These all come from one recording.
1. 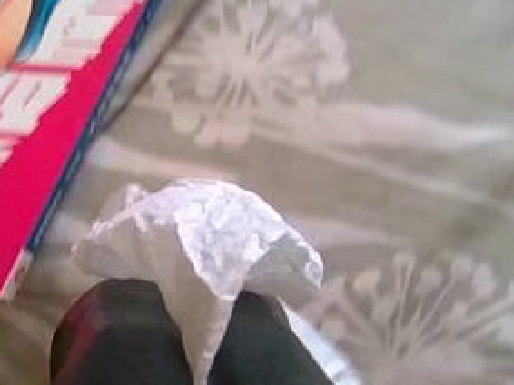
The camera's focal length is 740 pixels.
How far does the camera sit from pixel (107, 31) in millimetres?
229 millimeters.
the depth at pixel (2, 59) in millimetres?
223 millimeters.
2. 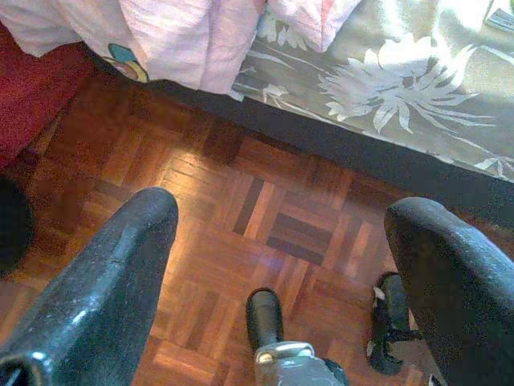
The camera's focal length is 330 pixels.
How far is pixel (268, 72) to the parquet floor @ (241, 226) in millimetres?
354 millimeters.
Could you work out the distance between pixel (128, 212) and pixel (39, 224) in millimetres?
726 millimeters.
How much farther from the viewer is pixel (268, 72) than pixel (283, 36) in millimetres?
78 millimeters.
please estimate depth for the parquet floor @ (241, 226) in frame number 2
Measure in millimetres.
680 millimeters.
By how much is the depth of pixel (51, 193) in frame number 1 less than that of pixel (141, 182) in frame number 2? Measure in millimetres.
459 millimeters.
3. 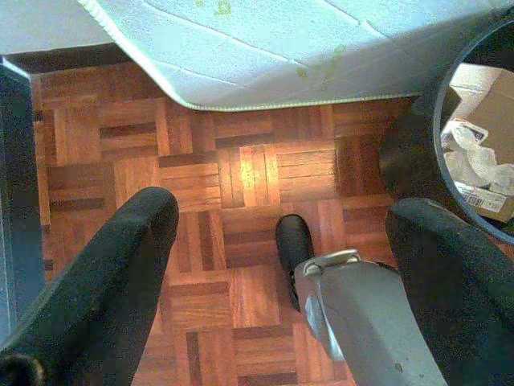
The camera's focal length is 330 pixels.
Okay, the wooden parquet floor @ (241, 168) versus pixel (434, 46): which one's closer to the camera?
Pixel (434, 46).
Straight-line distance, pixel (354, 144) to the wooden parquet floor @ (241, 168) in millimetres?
231 millimeters.
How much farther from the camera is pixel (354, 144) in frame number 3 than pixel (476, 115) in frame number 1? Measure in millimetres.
391 millimeters.
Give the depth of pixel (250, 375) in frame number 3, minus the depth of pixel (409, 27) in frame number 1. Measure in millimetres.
390 millimeters.
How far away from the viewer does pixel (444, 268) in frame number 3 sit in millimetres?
75 millimeters.
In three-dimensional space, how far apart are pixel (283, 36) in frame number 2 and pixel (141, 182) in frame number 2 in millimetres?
463 millimeters.
